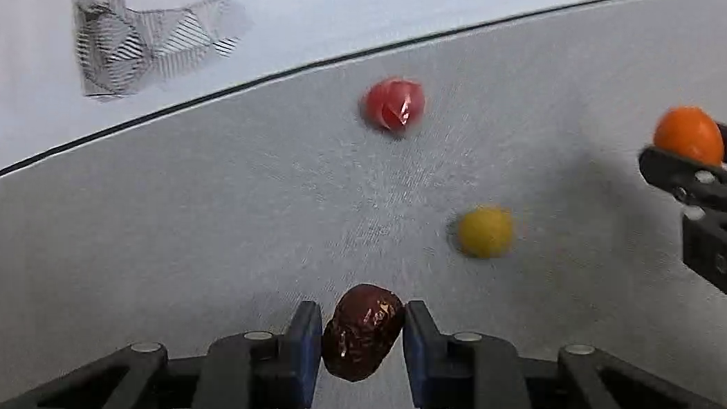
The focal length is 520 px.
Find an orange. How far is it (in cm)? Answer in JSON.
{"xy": [684, 131], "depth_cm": 19.6}
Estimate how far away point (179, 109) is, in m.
0.305
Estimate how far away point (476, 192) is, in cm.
27.7
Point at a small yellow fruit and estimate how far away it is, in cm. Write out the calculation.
Position in the image: (484, 234)
Edge pixels: (457, 232), (512, 232)
Apparent span = 512 - 457 = 55 px
Physical span: about 2.8 cm
Depth = focal length * physical span / apparent span = 520 * 2.8 / 55 = 26.5 cm
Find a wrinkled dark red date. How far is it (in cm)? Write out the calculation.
Position in the image: (369, 315)
Edge pixels: (339, 376), (383, 288)
Apparent span = sqrt((383 - 339)^2 + (376 - 288)^2) = 98 px
Physical span: about 2.8 cm
Depth = focal length * physical span / apparent span = 520 * 2.8 / 98 = 14.9 cm
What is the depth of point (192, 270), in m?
0.256
